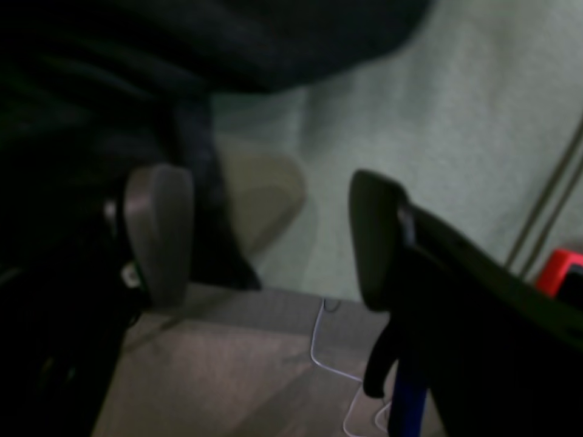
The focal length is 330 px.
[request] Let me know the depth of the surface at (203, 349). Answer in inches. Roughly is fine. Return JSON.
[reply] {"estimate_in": 38}
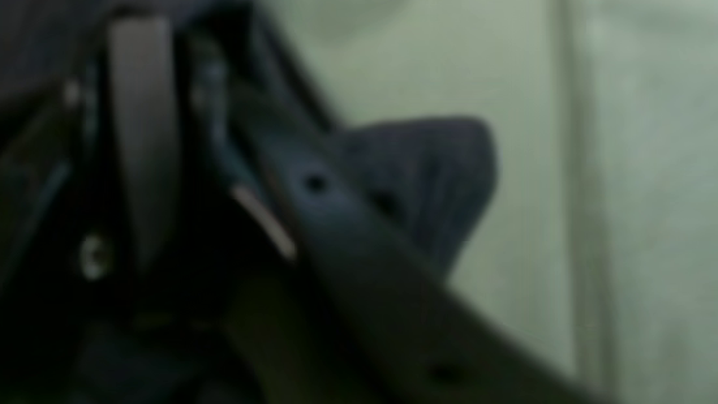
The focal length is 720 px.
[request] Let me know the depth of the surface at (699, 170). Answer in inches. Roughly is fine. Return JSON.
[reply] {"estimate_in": 11}
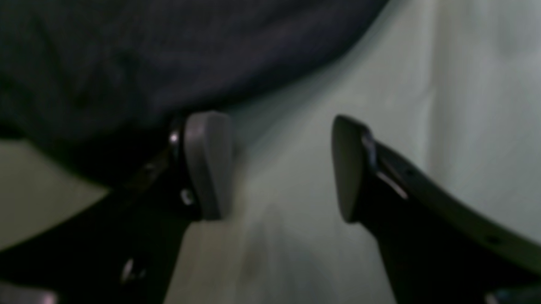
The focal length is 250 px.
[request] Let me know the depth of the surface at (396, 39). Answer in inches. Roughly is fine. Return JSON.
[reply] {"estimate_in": 8}
